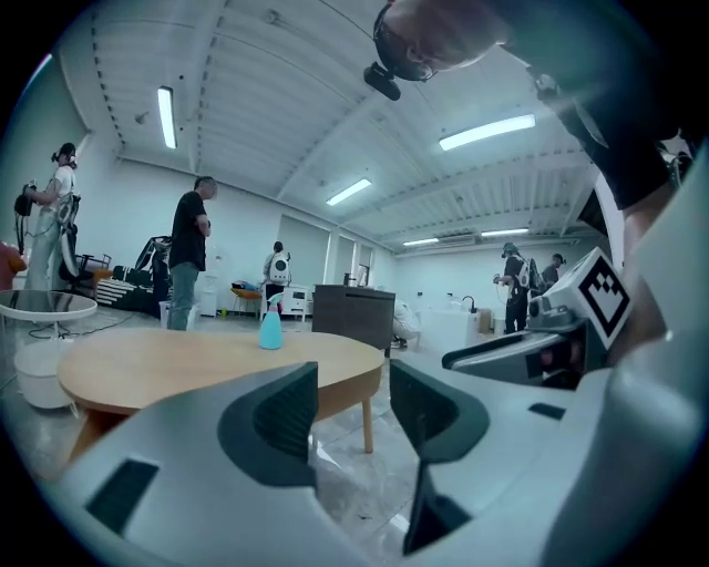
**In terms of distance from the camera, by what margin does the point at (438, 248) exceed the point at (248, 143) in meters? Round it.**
2.9 m

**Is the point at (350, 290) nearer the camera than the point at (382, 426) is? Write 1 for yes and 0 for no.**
0

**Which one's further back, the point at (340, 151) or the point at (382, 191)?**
the point at (382, 191)

